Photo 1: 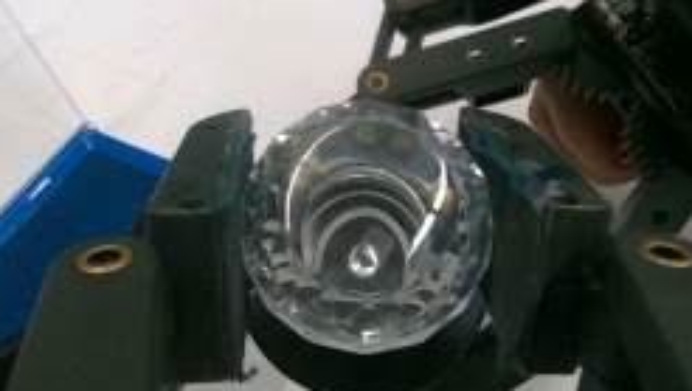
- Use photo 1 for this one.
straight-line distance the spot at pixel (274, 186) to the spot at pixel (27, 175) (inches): 8
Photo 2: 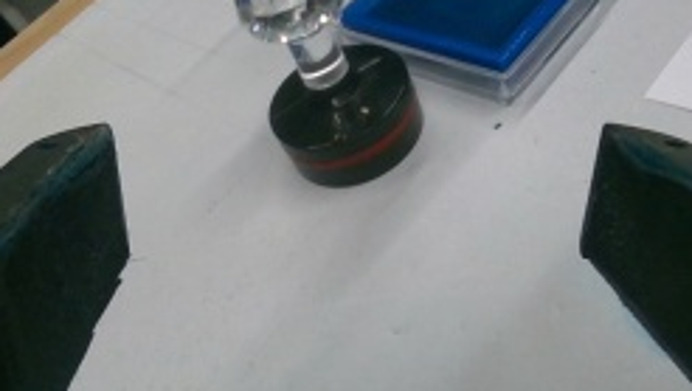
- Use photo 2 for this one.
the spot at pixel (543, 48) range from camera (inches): 9
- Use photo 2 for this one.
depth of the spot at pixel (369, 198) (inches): 8
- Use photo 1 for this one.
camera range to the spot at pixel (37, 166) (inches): 10
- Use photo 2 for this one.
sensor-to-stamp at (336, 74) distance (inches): 8
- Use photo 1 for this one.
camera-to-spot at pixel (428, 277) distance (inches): 4
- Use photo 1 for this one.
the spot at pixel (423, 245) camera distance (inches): 4
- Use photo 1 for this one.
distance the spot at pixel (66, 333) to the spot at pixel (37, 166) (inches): 9
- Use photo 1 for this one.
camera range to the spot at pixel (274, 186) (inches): 4
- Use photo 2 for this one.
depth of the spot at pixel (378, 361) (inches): 7
